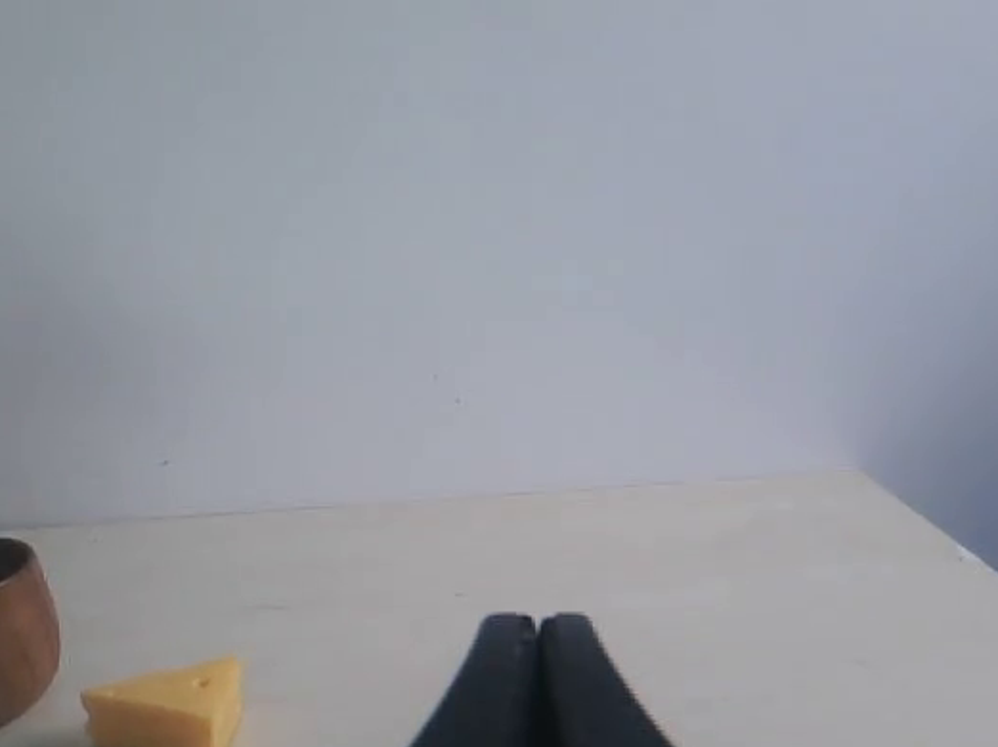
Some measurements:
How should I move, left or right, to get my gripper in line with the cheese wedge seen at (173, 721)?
left
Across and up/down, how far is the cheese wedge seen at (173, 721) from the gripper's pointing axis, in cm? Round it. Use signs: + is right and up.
-16, -20
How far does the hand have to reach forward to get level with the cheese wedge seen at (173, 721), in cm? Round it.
25
